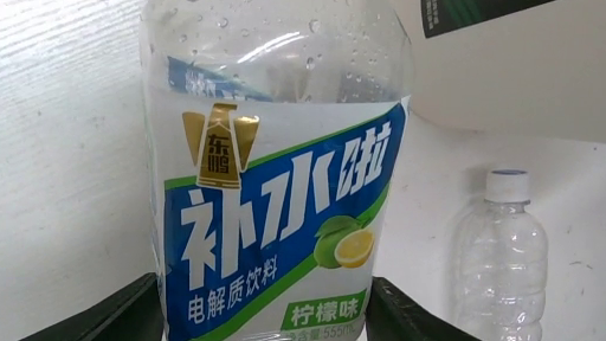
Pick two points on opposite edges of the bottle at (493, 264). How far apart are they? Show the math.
Physical size ≈ 6.8 cm
Edge pixels: (459, 263), (546, 268)
Size in pixels = √((546 - 459)² + (268 - 263)²) = 87 px
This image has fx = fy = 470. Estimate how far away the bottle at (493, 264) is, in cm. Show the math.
Depth = focal length · physical size / size in pixels = 470 · 6.8 / 87 = 36.7 cm
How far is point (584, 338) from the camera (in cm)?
48.2
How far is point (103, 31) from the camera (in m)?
0.255
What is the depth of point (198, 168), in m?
0.097
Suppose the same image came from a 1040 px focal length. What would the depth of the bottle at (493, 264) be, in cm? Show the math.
Depth = focal length · physical size / size in pixels = 1040 · 6.8 / 87 = 81.3 cm
